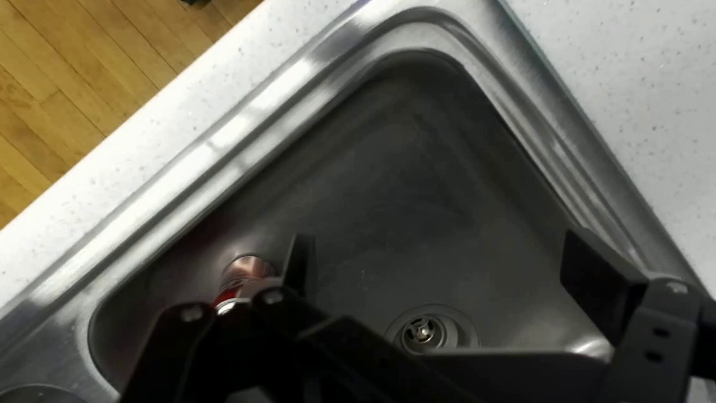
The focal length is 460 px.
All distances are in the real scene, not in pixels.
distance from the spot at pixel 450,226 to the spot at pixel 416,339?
13.7 cm
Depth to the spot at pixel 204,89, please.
31.3 cm
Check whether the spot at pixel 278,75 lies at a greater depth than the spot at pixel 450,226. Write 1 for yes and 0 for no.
0
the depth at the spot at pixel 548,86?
34.0 cm
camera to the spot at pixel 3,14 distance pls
104.6 cm
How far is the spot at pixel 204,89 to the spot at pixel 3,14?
107.7 cm
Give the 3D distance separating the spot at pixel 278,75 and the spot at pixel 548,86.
19.6 cm
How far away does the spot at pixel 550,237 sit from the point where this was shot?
49.8 cm
